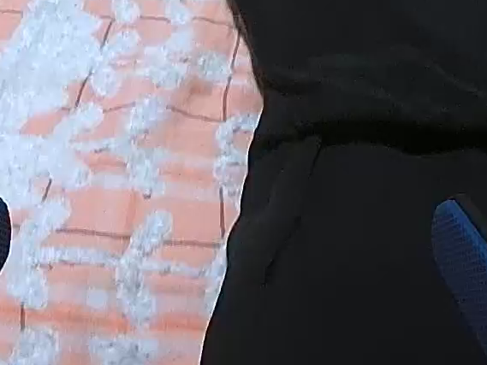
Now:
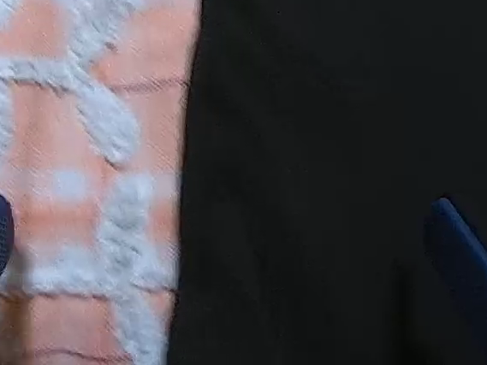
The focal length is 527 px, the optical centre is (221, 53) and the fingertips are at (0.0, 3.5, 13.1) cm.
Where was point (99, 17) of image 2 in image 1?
[124, 364]
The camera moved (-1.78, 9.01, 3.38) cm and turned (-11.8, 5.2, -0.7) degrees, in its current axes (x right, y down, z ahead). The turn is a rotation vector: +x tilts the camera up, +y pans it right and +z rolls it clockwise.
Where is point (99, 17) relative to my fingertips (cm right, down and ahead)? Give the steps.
Same point in image 1: (124, 364)
Lens distortion: too large to triangulate
Estimated depth: about 15.3 cm
Right of the camera = (x - centre x) * depth / focal length = (99 - 221) * 15.3 / 527 = -3.5 cm
Down from the camera = (y - centre y) * depth / focal length = (17 - 53) * 15.3 / 527 = -1.0 cm
Offset = (right, down, depth) - fingertips = (-3.5, -1.0, 15.3) - (0.0, 3.5, 13.1) = (-3.5, -4.5, 2.2) cm
Between the fingers? no
